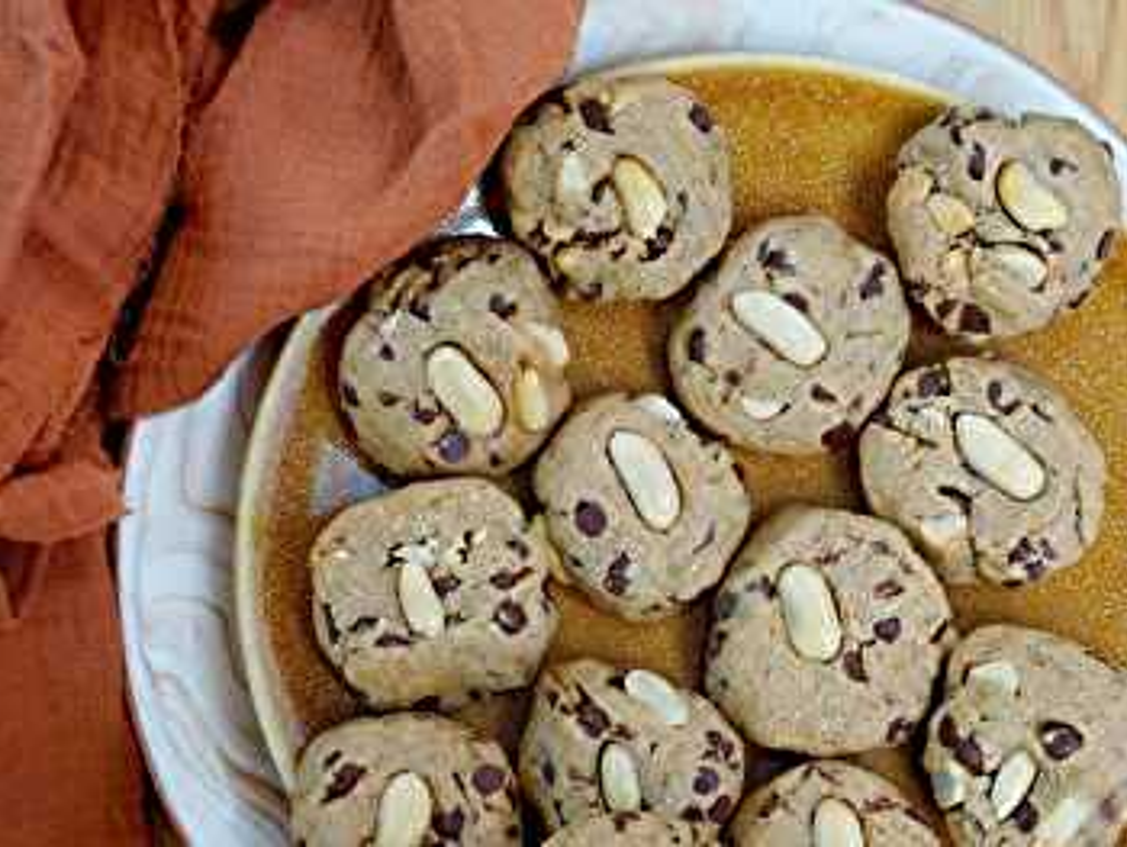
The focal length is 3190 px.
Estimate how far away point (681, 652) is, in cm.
67.3
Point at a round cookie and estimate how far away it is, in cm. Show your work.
Location: (986, 471)
Endpoints: (887, 407), (1093, 539)
Span in the image = sqrt((1093 - 887)^2 + (539 - 407)^2) = 245 px
True span ≈ 5.1 cm
Distance from the camera = focal length * true span / span in the image = 3190 * 5.1 / 245 = 66.4 cm
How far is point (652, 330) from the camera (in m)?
0.68
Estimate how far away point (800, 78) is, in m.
0.68
